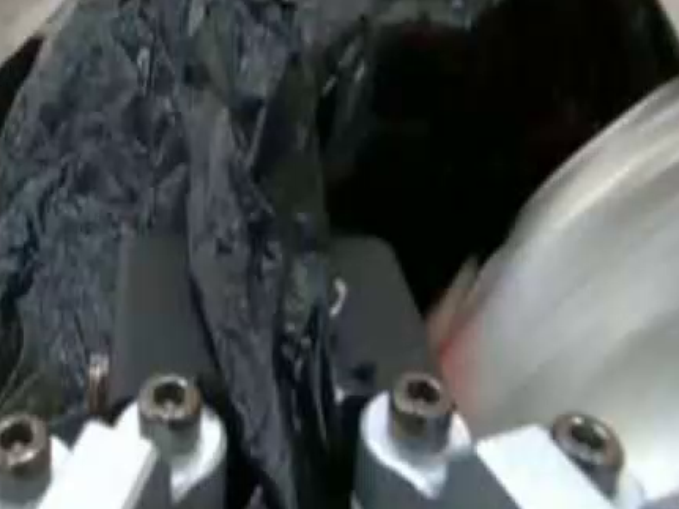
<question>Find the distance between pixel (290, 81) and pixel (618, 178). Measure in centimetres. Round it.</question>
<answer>9 cm.</answer>
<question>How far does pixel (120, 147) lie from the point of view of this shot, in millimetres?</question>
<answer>128 mm.</answer>
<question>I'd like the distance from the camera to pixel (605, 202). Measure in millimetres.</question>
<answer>179 mm.</answer>
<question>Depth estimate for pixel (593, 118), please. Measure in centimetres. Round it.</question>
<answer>19 cm.</answer>
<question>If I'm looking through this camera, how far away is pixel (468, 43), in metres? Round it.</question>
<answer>0.16 m.</answer>
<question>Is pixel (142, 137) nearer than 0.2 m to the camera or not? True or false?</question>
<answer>True.</answer>
